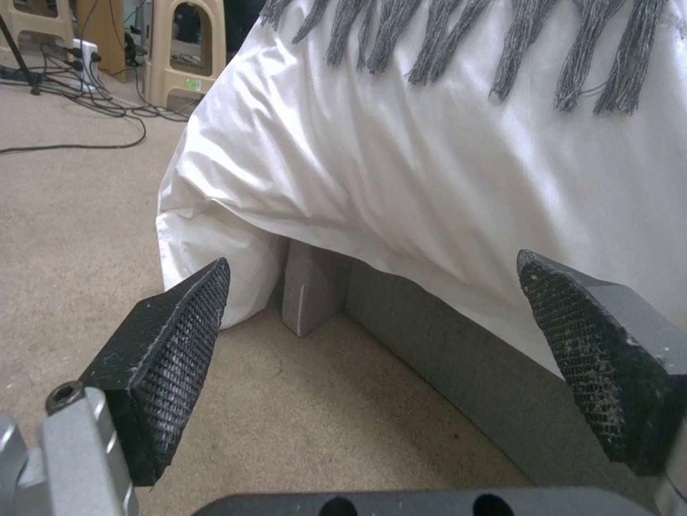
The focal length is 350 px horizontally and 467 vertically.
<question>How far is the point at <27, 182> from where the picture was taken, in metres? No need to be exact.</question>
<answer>Looks like 0.67 metres.</answer>
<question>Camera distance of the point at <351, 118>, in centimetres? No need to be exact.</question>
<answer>Somewhere near 36 centimetres.</answer>
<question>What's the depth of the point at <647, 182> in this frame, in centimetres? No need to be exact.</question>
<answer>22 centimetres or so.</answer>
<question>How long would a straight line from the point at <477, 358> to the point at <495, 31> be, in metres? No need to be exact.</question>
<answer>It comes to 0.29 metres.</answer>
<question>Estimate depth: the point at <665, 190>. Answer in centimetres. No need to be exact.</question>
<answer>That's 21 centimetres.</answer>
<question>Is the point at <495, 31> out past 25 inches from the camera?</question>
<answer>No</answer>
